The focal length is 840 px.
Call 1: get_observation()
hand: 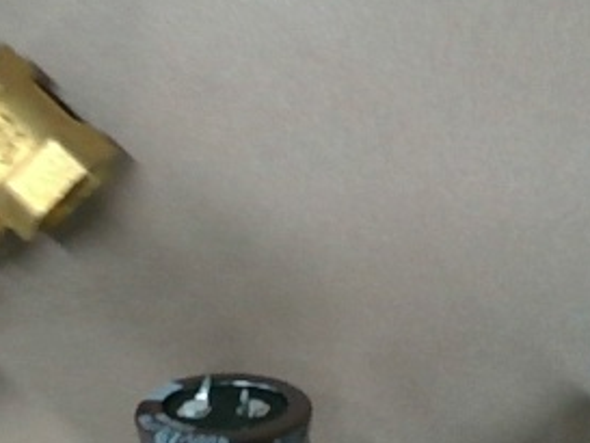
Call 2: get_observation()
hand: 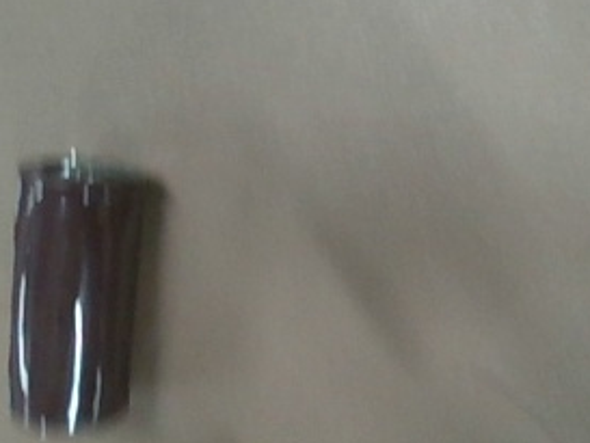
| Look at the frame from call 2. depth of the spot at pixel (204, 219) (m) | 0.207 |
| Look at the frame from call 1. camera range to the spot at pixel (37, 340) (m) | 0.194 |
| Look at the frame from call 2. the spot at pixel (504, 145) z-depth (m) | 0.185 |
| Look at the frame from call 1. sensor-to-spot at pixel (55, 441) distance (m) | 0.197 |
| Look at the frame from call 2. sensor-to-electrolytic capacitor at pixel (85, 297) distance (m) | 0.193 |
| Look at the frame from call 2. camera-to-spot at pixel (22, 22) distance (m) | 0.212 |
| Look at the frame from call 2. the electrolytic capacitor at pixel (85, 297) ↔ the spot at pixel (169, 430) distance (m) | 0.048 |
